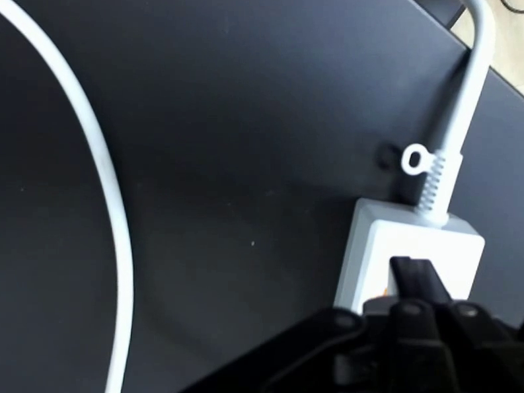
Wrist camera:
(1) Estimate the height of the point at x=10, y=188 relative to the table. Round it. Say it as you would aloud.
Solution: Zero centimetres
